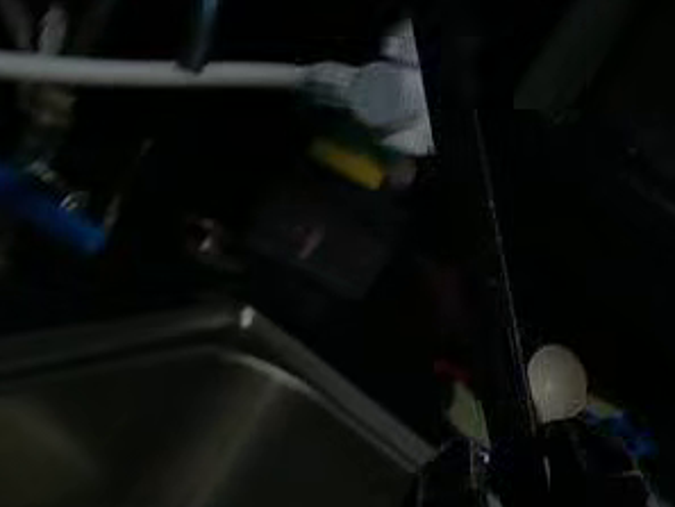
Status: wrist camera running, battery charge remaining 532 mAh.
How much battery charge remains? The battery has 532 mAh of charge remaining.
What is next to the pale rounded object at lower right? Something blue is next to the pale rounded object.
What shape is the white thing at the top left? Long, thin and straight
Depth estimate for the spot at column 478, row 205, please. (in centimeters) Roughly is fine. 10
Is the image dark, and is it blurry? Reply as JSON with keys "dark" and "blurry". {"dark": true, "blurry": true}
